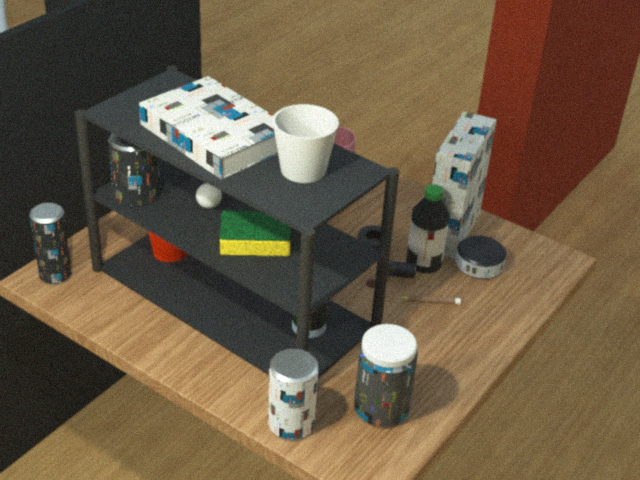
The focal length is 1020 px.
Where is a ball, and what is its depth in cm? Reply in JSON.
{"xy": [208, 196], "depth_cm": 158.3}
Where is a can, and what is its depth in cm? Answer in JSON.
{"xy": [292, 394], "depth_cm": 138.3}
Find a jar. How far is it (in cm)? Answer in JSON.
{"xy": [385, 375], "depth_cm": 140.2}
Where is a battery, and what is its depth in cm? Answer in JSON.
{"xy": [402, 269], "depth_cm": 172.6}
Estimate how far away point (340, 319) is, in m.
1.639
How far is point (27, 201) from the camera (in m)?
1.925
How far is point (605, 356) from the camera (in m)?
2.568
